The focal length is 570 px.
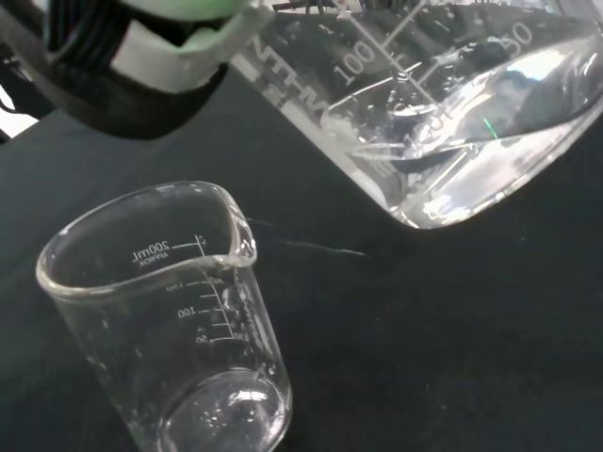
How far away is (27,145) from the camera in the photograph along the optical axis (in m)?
0.675

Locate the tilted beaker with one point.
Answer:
(452, 113)

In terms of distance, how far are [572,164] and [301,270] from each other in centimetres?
18.1

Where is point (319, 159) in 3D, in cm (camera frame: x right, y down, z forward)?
(1.2, -5.4, 45.5)

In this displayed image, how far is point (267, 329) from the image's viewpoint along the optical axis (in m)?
0.221

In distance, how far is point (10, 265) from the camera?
0.422 m

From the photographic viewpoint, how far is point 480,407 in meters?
0.223

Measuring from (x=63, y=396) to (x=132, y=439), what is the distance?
0.056m

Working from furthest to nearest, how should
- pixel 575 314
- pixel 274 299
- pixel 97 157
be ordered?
pixel 97 157 → pixel 274 299 → pixel 575 314

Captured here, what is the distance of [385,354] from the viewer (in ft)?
0.847

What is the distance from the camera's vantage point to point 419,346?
258 mm

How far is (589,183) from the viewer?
336 millimetres

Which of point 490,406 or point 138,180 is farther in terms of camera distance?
point 138,180

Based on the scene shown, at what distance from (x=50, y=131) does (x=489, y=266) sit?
59.1 cm

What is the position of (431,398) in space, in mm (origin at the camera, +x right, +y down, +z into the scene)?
(51, 69, 232)

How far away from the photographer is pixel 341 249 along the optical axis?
1.112 ft

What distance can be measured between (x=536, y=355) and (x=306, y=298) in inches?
4.59

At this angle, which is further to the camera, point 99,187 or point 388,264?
point 99,187
